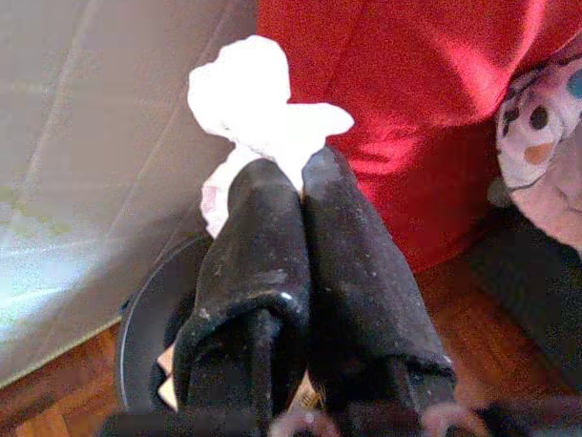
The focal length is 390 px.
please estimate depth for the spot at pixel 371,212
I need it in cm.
6.9
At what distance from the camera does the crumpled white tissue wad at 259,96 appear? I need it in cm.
8.0
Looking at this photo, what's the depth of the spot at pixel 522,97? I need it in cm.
36.0
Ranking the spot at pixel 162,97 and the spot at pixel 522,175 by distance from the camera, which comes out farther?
spot at pixel 522,175
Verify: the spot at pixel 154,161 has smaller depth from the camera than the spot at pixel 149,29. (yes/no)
No
